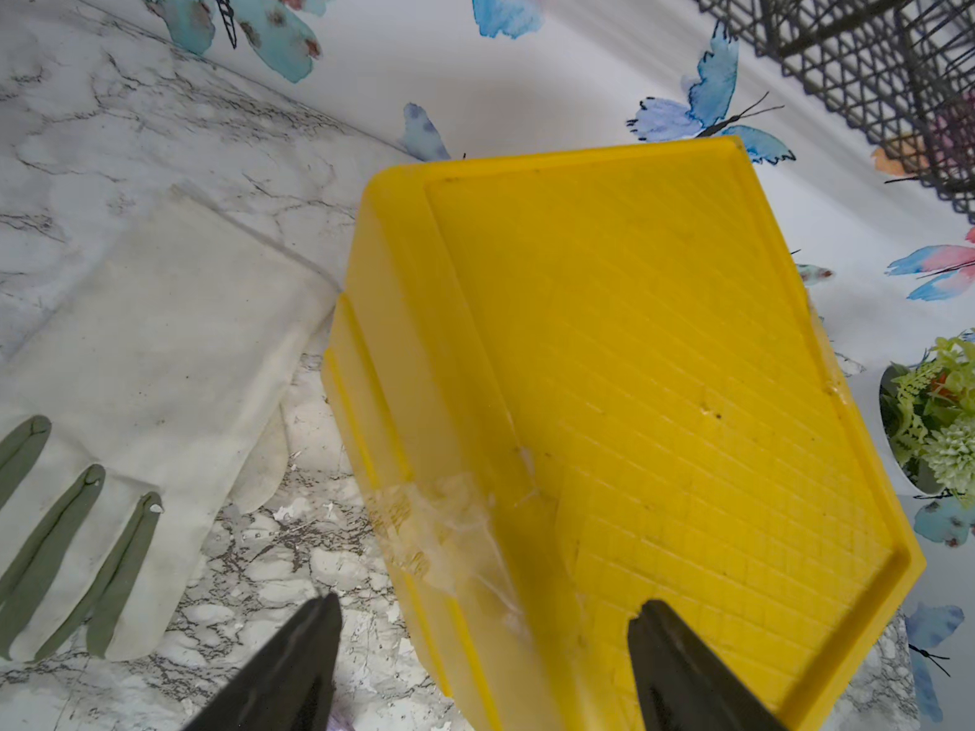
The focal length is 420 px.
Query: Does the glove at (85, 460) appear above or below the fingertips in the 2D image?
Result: In the 2D image, the glove at (85, 460) is above the fingertips.
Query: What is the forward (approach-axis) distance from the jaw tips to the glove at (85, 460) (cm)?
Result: Estimated 13.0 cm.
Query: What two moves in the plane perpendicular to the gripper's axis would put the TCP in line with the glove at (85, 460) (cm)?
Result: It's 22.5 cm to the left and 5.7 cm down in the gripper's frame.
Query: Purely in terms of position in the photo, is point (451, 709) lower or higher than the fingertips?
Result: In the photo, point (451, 709) appears lower than the fingertips.
